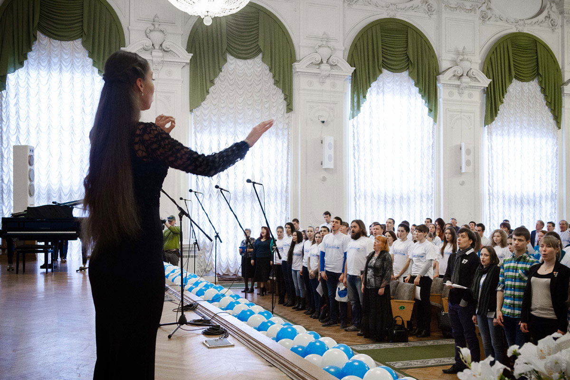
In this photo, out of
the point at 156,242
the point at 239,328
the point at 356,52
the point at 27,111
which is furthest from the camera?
the point at 356,52

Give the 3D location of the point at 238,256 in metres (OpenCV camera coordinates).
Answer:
(-1.15, 1.64, 12.05)

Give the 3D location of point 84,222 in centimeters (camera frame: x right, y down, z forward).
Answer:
(-61, 10, 150)

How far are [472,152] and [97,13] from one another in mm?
10102

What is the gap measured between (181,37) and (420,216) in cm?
774

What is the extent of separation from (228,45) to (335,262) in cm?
664

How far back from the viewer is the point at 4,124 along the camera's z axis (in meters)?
10.5

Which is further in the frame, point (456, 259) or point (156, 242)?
point (456, 259)

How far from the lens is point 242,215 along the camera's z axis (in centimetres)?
1224

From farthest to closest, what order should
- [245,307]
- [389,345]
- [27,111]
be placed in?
1. [27,111]
2. [389,345]
3. [245,307]

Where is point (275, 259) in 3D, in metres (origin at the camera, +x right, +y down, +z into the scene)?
(-0.20, 1.43, 10.17)

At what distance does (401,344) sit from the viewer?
6.65 metres

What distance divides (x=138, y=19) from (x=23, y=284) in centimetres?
724

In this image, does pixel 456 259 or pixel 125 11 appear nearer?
pixel 456 259

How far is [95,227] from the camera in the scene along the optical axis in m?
1.43

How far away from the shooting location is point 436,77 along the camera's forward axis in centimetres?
1331

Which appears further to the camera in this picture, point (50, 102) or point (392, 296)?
point (50, 102)

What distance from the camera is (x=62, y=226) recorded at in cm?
779

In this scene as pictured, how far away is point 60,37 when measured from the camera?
35.8ft

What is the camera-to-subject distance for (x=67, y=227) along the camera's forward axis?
7.79 metres

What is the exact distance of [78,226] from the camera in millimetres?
7875

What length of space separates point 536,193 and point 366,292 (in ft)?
31.7

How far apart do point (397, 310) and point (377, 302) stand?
0.35 meters
